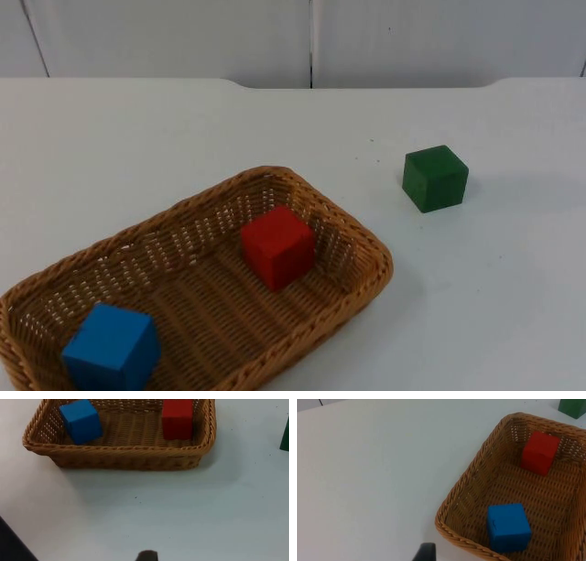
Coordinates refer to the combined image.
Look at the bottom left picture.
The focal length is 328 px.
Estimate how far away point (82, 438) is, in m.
0.56
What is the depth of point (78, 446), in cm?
48.5
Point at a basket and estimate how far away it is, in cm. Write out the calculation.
Location: (124, 454)
Edges: (28, 424), (216, 424)
Size in pixels = 216 - 28 = 188 px
True size ≈ 29.5 cm
Distance = focal length * true size / size in pixels = 328 * 29.5 / 188 = 51.5 cm
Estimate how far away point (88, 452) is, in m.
0.48
